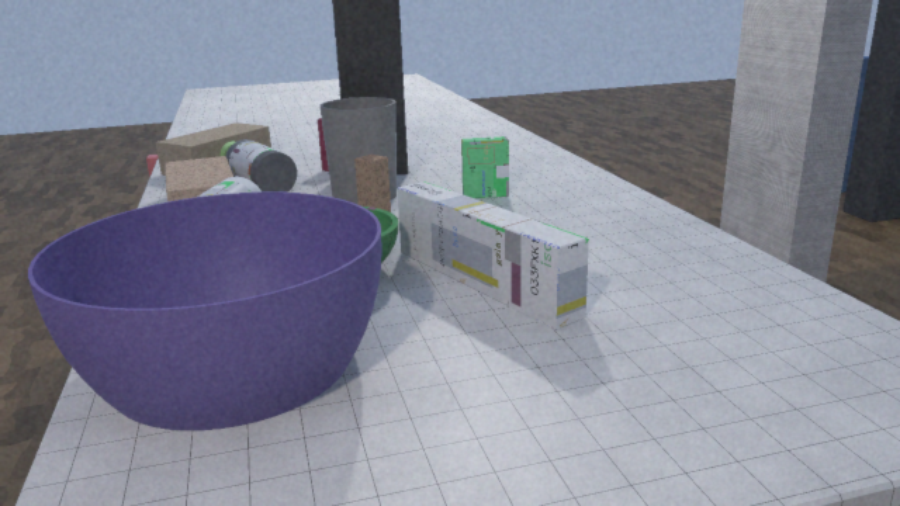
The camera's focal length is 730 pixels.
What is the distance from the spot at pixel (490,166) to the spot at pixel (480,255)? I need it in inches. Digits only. 9.3
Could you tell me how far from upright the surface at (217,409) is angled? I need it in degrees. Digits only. 26
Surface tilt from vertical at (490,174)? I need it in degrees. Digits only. 0
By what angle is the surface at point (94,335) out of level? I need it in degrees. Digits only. 84
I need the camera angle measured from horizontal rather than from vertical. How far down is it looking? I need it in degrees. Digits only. 21
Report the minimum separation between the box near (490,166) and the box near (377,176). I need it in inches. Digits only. 3.4
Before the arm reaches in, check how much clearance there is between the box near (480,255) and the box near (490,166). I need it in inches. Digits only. 5.4
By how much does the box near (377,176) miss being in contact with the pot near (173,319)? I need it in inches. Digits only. 6.8
